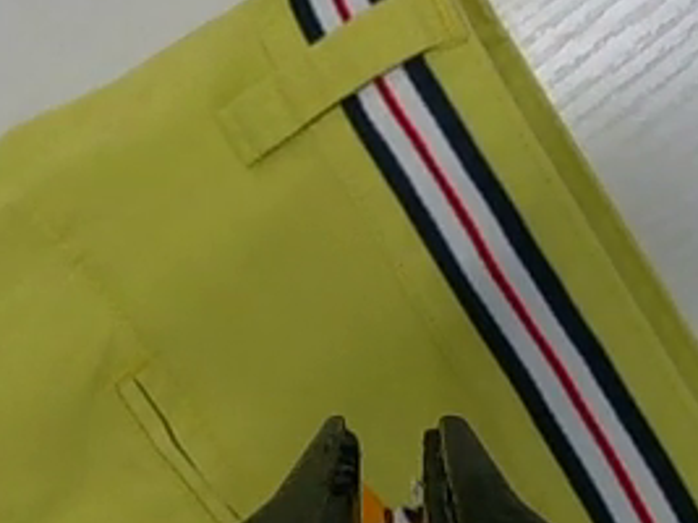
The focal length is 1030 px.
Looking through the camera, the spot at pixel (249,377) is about 23.1 cm away.
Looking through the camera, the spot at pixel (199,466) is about 23.6 cm away.
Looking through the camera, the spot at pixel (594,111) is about 22.1 cm away.
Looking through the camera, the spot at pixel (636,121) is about 22.0 cm away.
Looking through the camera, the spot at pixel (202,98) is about 23.2 cm away.
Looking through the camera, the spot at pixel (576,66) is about 22.1 cm away.
